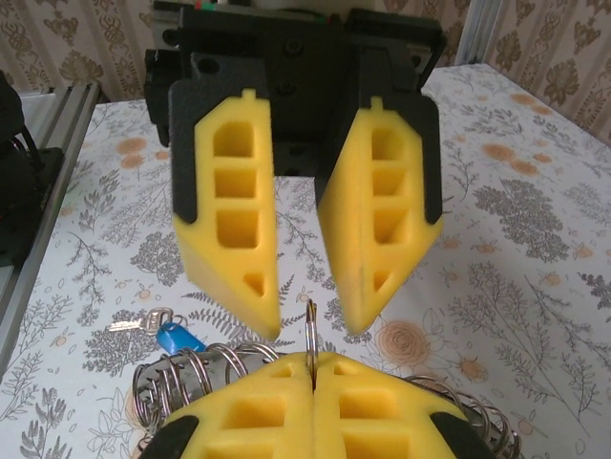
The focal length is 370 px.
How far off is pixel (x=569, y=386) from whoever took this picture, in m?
0.276 metres

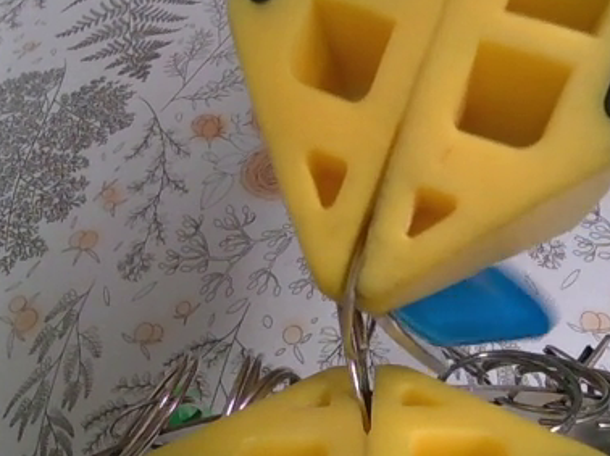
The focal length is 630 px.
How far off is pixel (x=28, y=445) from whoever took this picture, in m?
0.282 metres

